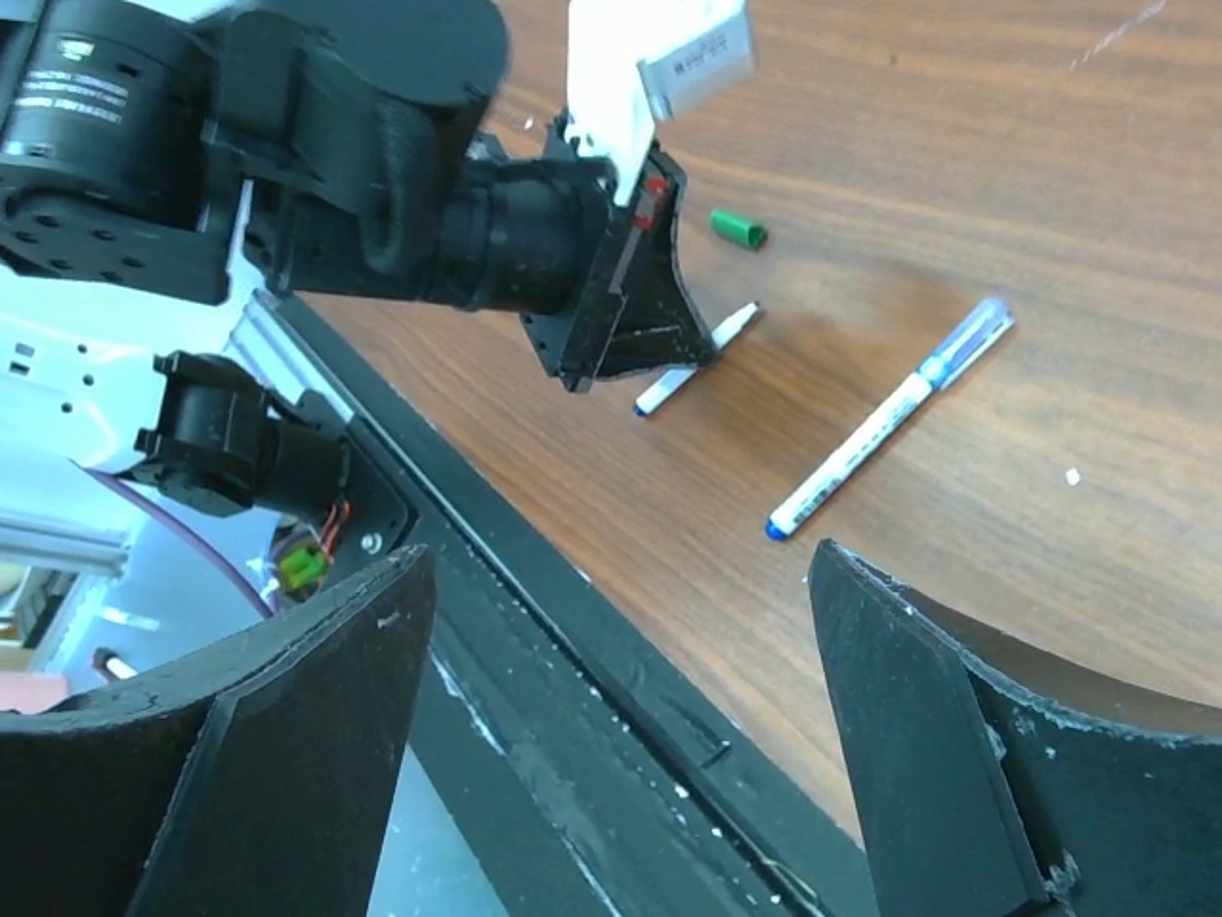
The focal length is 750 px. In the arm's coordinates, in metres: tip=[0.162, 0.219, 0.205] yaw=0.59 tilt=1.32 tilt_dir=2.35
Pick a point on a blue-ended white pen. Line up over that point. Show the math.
Blue-ended white pen: at (990, 319)
Where the gripper would land: (910, 662)
Offset right in the image: about 0.053 m
Offset up in the image: about 0.129 m
Image right, in the arm's axes = (cos(yaw), sin(yaw)) = (cos(0.59), sin(0.59)) = (0.831, 0.556)
Image up, in the arm's axes = (-sin(yaw), cos(yaw)) = (-0.556, 0.831)
Move = offset right * image right + offset up * image up = 0.053 * (0.831, 0.556) + 0.129 * (-0.556, 0.831) = (-0.028, 0.137) m
Target = tip + move = (0.162, 0.219) + (-0.028, 0.137) = (0.134, 0.356) m
Length of the move = sqrt((-0.028)^2 + 0.137^2) = 0.140 m
Lined up before moving (within 0.02 m)? 0.140 >= 0.02, so no
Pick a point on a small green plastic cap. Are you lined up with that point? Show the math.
Small green plastic cap: at (739, 230)
Where the gripper would land: (910, 662)
Offset right in the image: about -0.051 m
Offset up in the image: about 0.220 m
Image right, in the arm's axes = (cos(yaw), sin(yaw)) = (cos(0.59), sin(0.59)) = (0.831, 0.556)
Image up, in the arm's axes = (-sin(yaw), cos(yaw)) = (-0.556, 0.831)
Move = offset right * image right + offset up * image up = -0.051 * (0.831, 0.556) + 0.220 * (-0.556, 0.831) = (-0.165, 0.154) m
Target = tip + move = (0.162, 0.219) + (-0.165, 0.154) = (-0.003, 0.373) m
Length of the move = sqrt((-0.165)^2 + 0.154^2) = 0.226 m
Lined up (within 0.02 m)? 0.226 >= 0.02, so no
